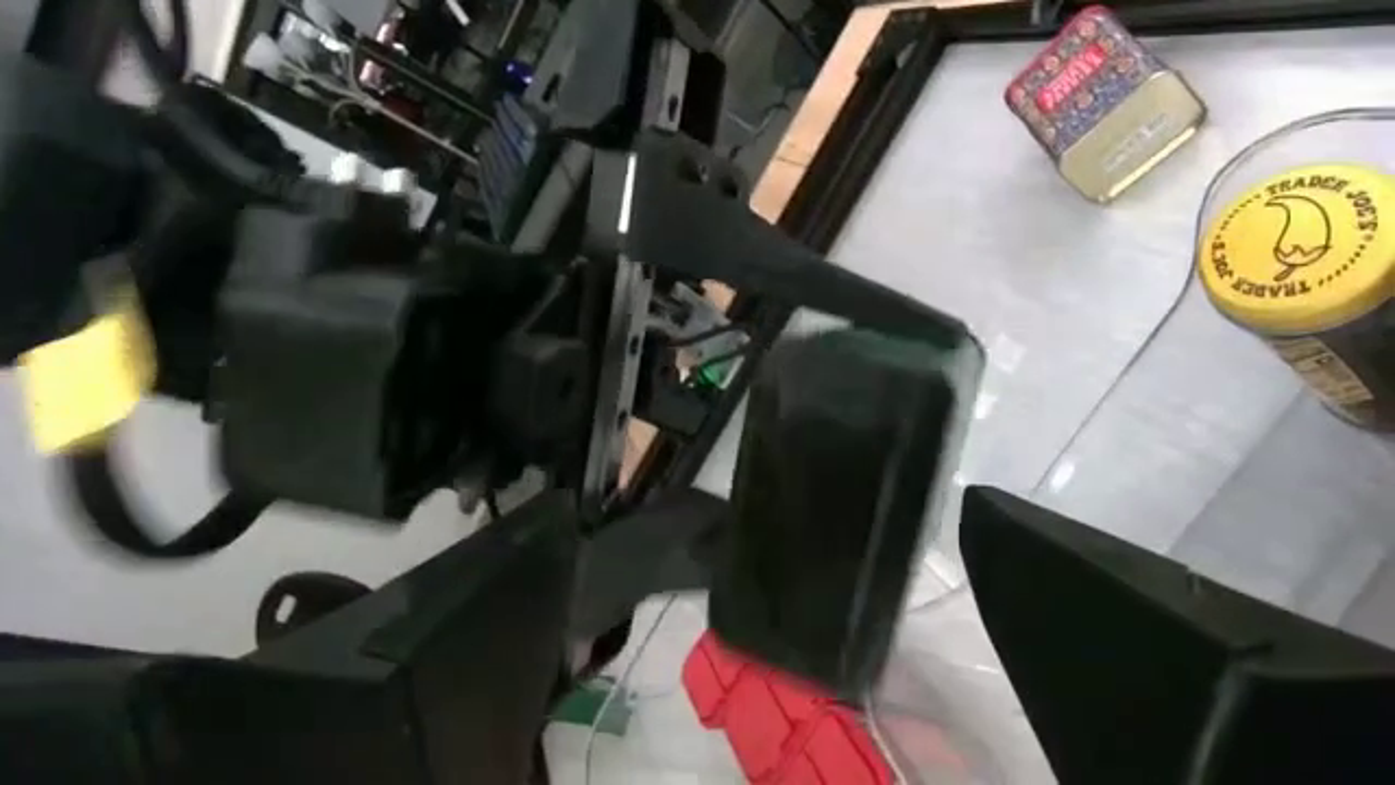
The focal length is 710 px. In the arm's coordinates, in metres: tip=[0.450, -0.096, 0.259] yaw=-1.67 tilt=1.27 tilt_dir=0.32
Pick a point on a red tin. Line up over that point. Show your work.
Red tin: pixel (1101, 88)
Where the gripper would land: (1386, 765)
Gap right in the image ≈ 0.055 m, after correcting for the viewing angle (in raw pixels, the point is left of the landing spot)
Gap up in the image ≈ 0.295 m
Image right, in the arm's axes = (cos(yaw), sin(yaw)) = (cos(-1.67), sin(-1.67)) = (-0.099, -0.995)
Image up, in the arm's axes = (-sin(yaw), cos(yaw)) = (0.995, -0.099)
Move = gap right · image right + gap up · image up = 0.055 · (-0.099, -0.995) + 0.295 · (0.995, -0.099) = (0.288, -0.084) m
Target = tip + move = (0.450, -0.096) + (0.288, -0.084) = (0.738, -0.180) m
Length of the move = √(0.288² + (-0.084)²) = 0.300 m
Already lined up (within 0.02 m)? 0.300 ≥ 0.02, so no
